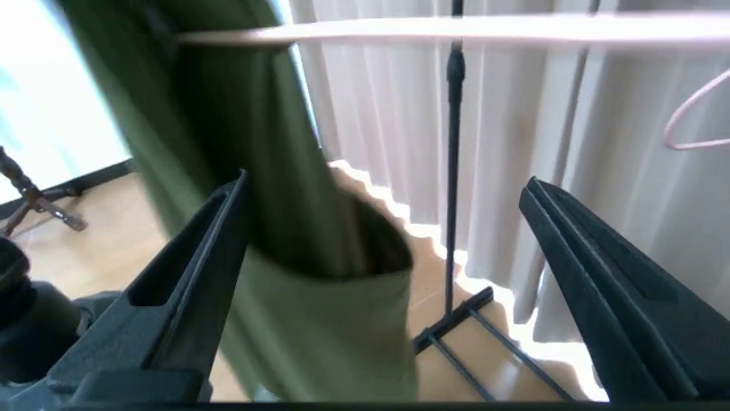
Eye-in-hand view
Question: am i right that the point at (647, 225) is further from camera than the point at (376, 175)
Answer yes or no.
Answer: No

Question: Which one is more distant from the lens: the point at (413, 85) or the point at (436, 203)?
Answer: The point at (436, 203)

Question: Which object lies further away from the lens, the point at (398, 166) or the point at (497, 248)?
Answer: The point at (398, 166)

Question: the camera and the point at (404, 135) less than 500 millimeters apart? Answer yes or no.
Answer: No

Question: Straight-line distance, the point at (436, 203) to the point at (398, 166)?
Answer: 173 millimeters

